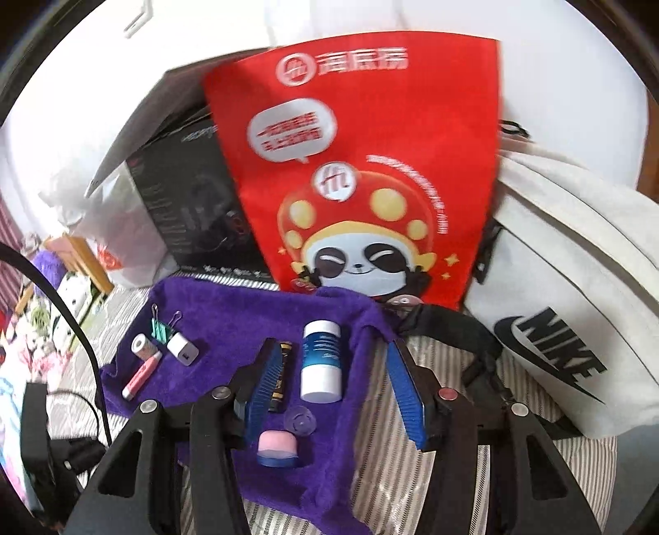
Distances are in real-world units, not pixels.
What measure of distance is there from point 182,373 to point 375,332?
23.6 centimetres

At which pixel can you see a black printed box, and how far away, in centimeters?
(184,205), 27.9 centimeters

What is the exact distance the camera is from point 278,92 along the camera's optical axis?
149 millimetres

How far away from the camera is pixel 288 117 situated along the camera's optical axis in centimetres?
16.4

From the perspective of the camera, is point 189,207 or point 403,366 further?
point 189,207

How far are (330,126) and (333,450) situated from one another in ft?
0.810

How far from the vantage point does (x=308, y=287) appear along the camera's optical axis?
0.290 m

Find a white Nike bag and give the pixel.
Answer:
[568, 312]

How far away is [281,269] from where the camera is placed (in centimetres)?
28.8

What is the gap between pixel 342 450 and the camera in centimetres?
16.0

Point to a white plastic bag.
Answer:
[111, 230]

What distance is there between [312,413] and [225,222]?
236mm

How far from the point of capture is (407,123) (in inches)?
5.82

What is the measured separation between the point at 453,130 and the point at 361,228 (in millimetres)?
114

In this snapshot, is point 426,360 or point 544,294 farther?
point 426,360

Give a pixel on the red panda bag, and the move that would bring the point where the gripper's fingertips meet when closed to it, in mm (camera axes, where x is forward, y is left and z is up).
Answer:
[363,164], offset (51, -20, 125)

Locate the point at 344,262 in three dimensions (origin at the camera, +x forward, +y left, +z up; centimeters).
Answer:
(24.9, -0.9, 1.7)

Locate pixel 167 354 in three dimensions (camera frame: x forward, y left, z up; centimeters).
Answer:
(27.6, 22.5, -10.1)

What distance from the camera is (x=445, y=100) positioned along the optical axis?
12.7cm

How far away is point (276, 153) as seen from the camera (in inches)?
7.52

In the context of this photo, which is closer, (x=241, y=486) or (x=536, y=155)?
(x=536, y=155)
